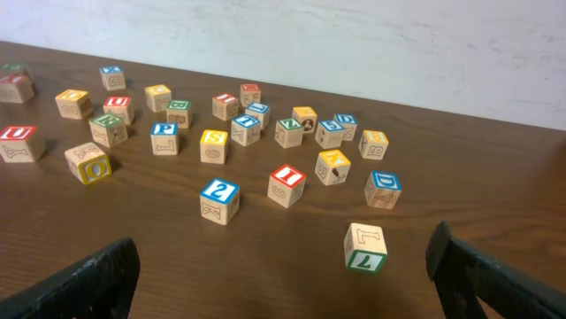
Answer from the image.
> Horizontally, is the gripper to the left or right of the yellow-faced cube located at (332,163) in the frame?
left
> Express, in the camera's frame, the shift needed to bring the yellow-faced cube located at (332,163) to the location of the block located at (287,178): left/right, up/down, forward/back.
5.5 centimeters to the left, 1.5 centimeters down, 3.5 centimeters back
